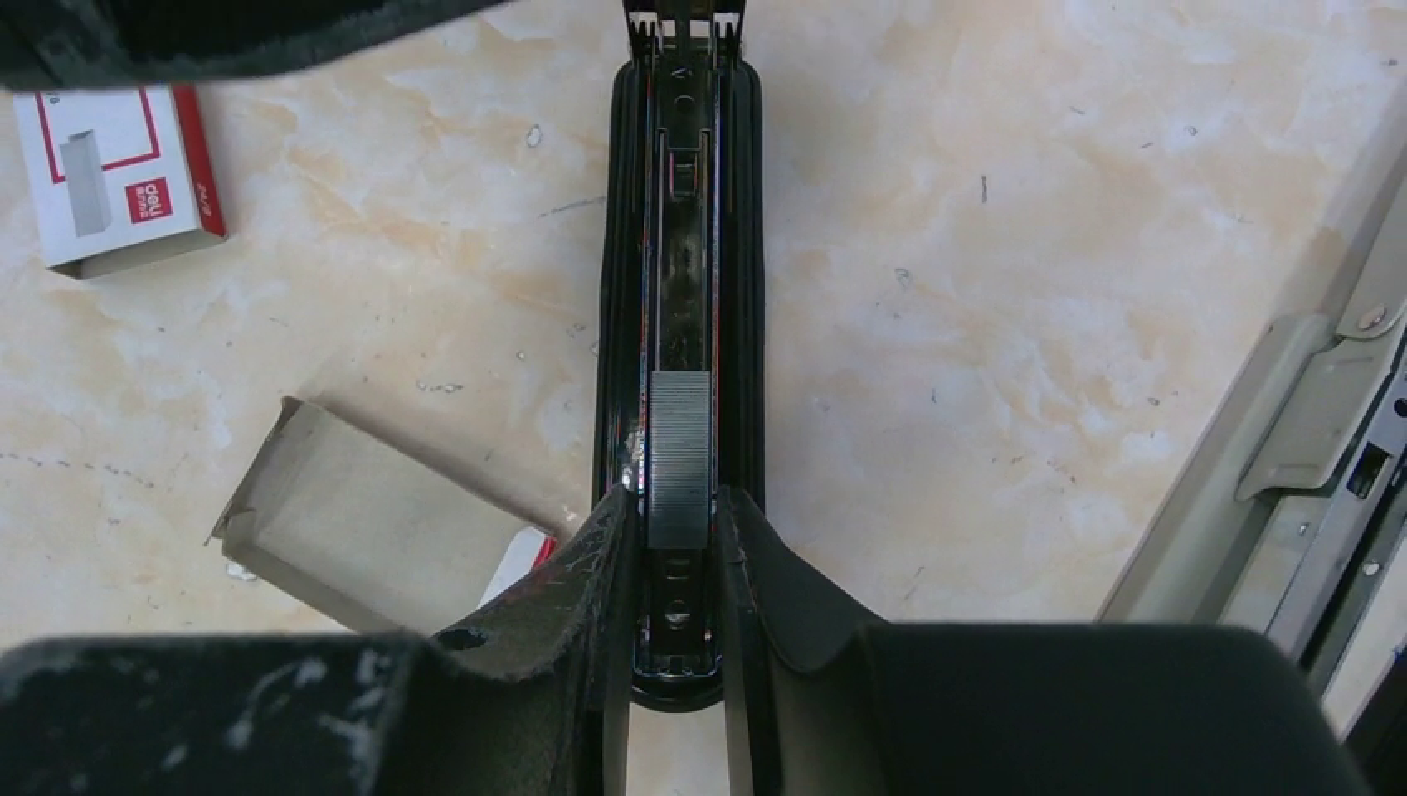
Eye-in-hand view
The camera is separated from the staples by 13.9cm.
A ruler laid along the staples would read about 3.4cm.
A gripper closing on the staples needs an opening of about 1.2cm.
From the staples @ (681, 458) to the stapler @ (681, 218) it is 5.0cm.
